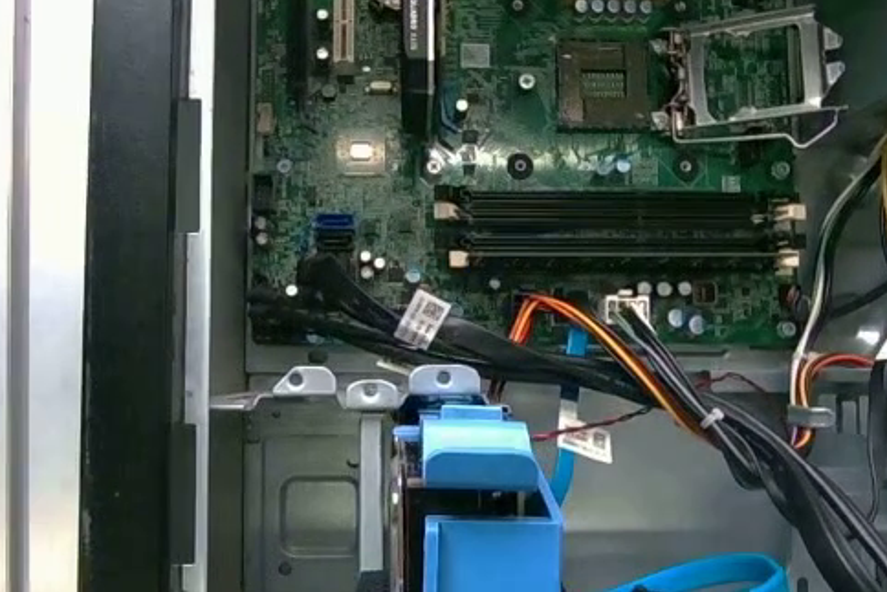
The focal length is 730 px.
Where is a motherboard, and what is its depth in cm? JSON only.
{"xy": [559, 98], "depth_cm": 32.7}
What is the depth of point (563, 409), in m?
0.274
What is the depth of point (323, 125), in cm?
32.6
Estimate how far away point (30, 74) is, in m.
0.346
